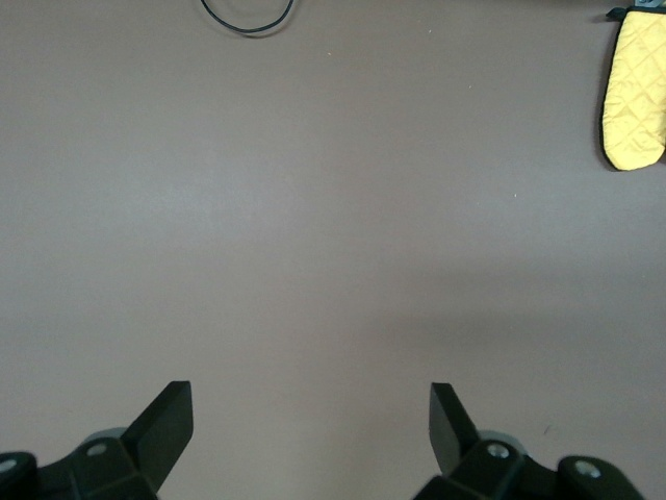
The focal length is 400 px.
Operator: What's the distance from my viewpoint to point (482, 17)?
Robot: 604 mm
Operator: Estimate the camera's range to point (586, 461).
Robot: 97 mm
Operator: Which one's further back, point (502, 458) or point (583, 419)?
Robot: Point (583, 419)
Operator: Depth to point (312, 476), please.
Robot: 643 mm
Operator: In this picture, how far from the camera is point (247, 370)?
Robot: 631 mm
